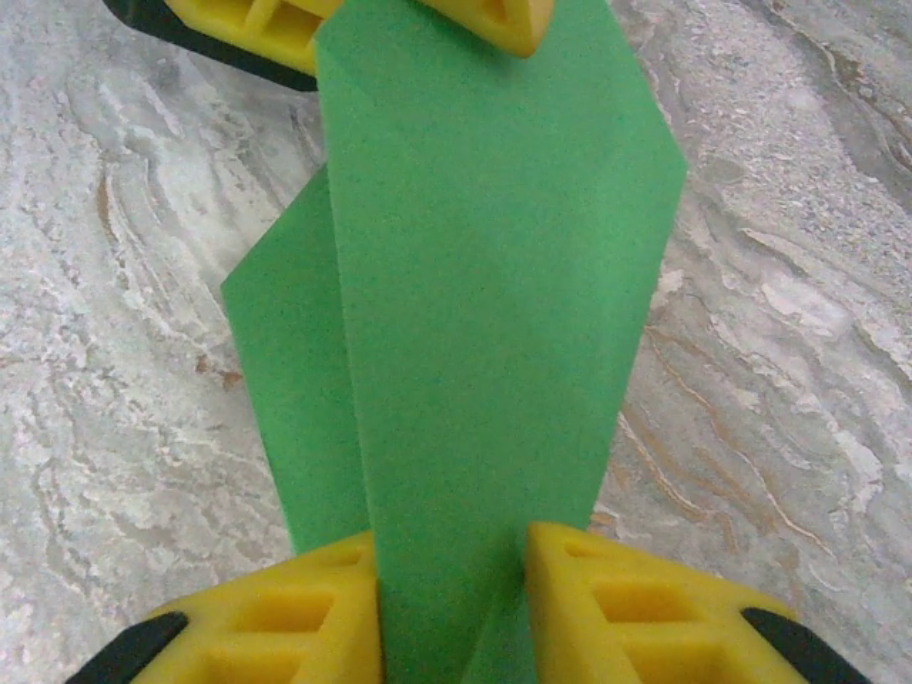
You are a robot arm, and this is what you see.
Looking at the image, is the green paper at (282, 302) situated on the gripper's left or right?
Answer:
left
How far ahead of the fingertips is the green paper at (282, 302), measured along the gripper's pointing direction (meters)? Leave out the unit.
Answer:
0.048
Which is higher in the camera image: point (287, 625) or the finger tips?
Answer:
the finger tips
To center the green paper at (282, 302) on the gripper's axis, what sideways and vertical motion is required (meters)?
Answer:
left by 0.040, up by 0.027
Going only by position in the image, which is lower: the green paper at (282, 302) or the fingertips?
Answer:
the fingertips
